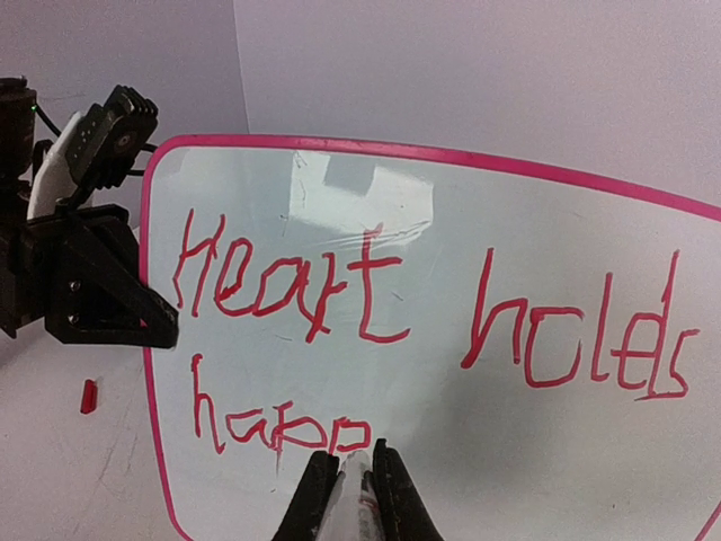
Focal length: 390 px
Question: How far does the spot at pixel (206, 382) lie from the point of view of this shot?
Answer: 18.7 cm

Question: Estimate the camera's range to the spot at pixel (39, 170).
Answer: 16.0 cm

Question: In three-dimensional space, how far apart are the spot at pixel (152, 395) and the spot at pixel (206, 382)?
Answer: 4.6 cm

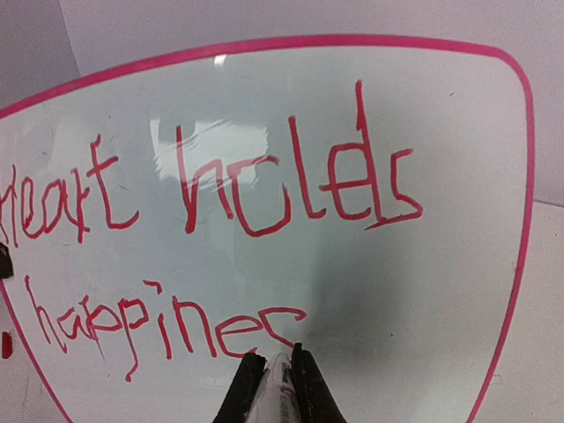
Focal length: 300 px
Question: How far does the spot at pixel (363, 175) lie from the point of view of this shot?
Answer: 12.9 cm

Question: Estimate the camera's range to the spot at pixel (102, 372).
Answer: 16.5 cm

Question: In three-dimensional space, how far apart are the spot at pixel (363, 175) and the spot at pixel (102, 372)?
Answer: 20.4 cm

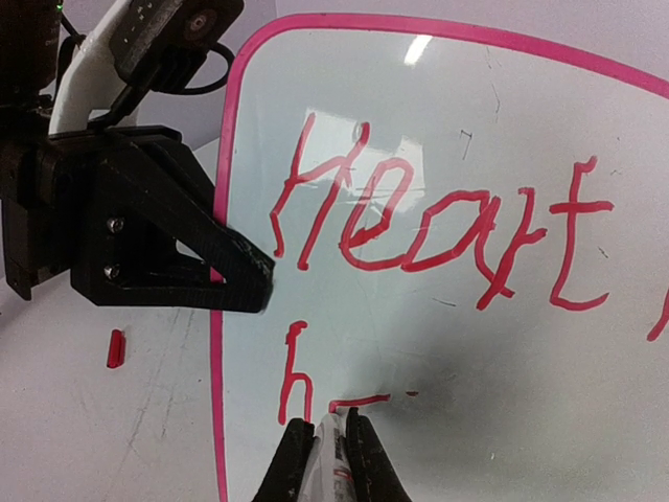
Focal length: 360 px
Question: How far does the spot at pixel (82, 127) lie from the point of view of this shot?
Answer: 12.1 cm

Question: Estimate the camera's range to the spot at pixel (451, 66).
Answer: 9.3 cm

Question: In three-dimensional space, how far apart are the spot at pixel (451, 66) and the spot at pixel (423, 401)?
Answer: 11.2 cm

